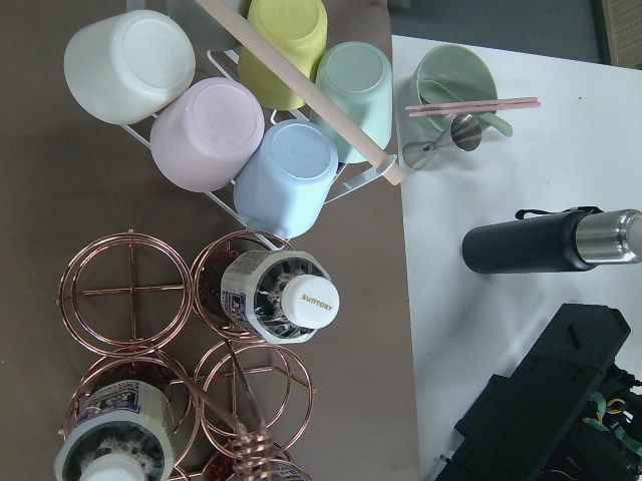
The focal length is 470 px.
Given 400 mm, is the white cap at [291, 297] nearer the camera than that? yes
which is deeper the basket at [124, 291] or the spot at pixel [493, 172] the spot at pixel [493, 172]
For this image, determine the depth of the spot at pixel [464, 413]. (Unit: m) 0.659 m, roughly.
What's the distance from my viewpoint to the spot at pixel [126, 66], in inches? Depth: 11.7 in.
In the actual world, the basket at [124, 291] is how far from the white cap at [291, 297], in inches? About 9.1 in, straight-line.
